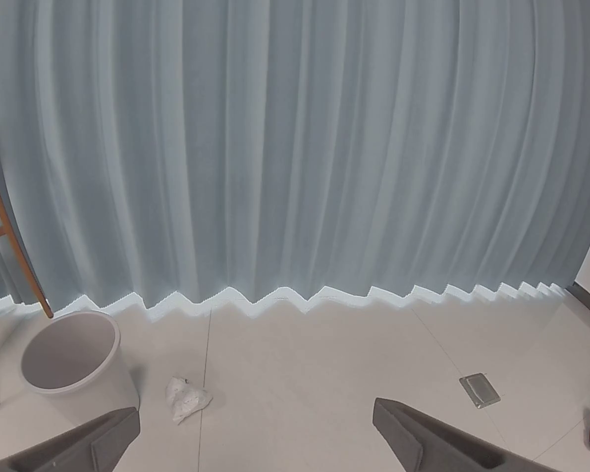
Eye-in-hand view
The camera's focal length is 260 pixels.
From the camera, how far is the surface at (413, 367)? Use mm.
Approximately 678 mm.
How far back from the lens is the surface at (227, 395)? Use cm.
Approximately 54.0 cm.
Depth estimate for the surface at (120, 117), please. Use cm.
Approximately 56.6 cm.
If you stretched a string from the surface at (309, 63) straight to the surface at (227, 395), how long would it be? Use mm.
Approximately 895 mm.
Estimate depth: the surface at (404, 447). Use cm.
Approximately 6.7 cm.
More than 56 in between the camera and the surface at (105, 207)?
No.
